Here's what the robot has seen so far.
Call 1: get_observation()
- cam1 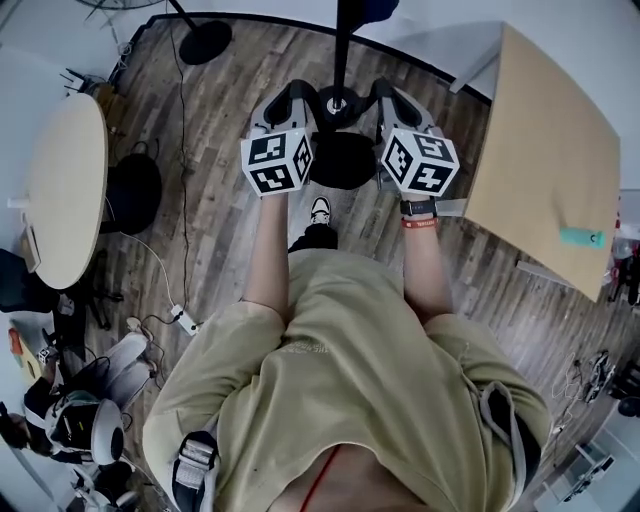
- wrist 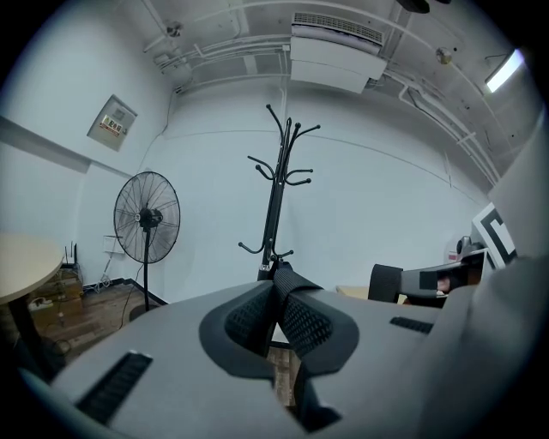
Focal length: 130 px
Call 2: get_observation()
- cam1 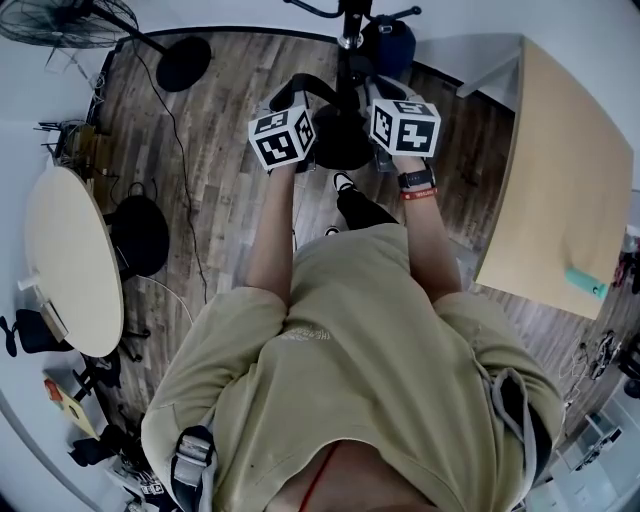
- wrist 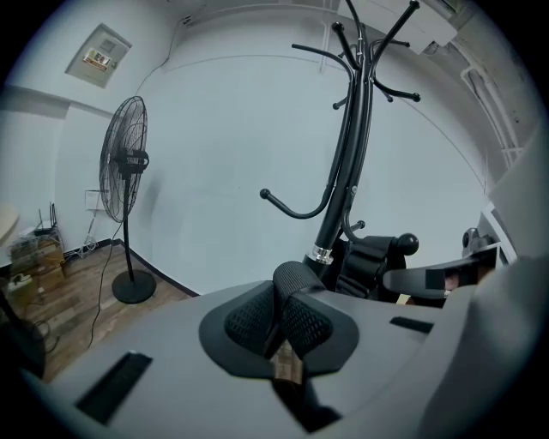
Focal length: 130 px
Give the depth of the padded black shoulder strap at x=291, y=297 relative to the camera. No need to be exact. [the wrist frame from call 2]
The camera is 8 centimetres from the padded black shoulder strap at x=291, y=297.

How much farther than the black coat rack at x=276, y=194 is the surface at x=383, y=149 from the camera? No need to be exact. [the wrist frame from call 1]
Around 61 centimetres deeper.

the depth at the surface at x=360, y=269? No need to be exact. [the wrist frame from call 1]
I'd estimate 107 centimetres.

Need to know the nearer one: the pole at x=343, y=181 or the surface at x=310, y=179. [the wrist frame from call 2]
Going with the pole at x=343, y=181.

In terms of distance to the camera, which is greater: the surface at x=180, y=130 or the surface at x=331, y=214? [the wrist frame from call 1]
The surface at x=180, y=130 sits farther back.

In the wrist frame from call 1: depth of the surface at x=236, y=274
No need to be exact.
Estimated at 112 centimetres.

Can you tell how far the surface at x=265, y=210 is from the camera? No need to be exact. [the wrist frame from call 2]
The depth is 81 centimetres.

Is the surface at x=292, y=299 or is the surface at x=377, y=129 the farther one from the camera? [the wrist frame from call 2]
It's the surface at x=377, y=129.

